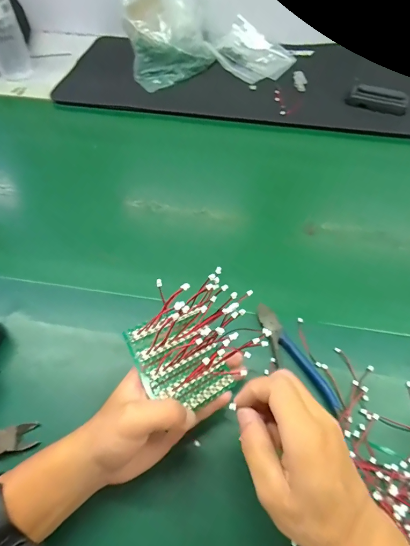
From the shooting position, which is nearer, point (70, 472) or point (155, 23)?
point (70, 472)

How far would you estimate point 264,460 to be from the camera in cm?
22.6

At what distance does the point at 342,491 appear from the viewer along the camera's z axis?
0.208 meters

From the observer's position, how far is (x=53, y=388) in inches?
13.75

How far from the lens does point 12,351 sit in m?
0.369

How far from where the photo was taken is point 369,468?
0.990 feet

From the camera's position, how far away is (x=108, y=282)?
73.5cm

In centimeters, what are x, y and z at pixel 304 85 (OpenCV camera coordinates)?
(20.5, -38.8, 69.7)

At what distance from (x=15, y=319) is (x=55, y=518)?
21.9 cm

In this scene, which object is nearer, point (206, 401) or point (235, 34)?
point (206, 401)

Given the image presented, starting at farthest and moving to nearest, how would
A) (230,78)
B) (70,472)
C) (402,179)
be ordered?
(230,78)
(402,179)
(70,472)

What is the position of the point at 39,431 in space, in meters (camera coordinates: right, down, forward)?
(-0.160, 0.153, 0.326)

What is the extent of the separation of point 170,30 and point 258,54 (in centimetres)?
20.3

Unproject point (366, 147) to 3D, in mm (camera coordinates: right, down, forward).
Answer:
(311, -243, 650)

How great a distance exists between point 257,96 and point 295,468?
0.682 metres

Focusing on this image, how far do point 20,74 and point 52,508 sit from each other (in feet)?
2.618

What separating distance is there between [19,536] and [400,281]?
2.173 ft

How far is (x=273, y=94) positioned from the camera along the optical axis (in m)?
0.681

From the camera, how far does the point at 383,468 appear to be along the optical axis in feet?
0.994

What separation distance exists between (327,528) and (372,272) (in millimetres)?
547

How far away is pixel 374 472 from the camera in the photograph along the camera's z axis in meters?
0.301

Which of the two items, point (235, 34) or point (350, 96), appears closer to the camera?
point (350, 96)

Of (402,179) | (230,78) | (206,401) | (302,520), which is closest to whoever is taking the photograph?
(302,520)
